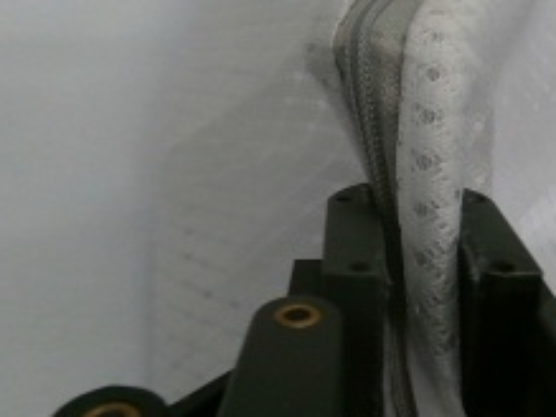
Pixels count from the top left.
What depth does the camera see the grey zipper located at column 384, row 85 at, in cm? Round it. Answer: 10 centimetres
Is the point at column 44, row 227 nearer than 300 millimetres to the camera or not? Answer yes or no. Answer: yes
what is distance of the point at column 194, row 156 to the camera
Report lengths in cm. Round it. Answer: 18 centimetres
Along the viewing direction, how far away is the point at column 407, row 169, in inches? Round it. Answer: 4 inches
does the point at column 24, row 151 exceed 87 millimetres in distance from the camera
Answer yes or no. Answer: yes
